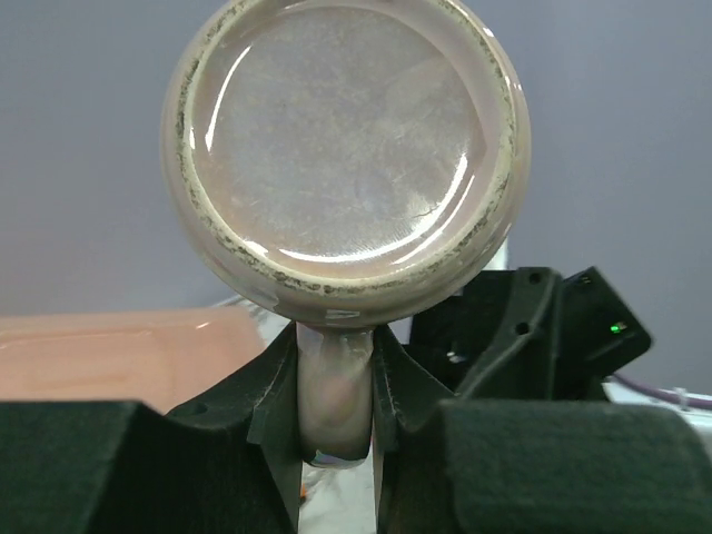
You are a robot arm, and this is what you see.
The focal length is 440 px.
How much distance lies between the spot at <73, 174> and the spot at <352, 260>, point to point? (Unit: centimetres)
57.8 cm.
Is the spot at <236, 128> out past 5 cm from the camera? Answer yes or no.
Yes.
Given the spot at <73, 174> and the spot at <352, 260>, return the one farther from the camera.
The spot at <73, 174>.
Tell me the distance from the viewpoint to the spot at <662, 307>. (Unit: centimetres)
66.9 cm.
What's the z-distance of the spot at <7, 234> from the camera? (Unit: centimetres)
50.4 cm.
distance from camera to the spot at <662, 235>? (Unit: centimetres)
62.2 cm.
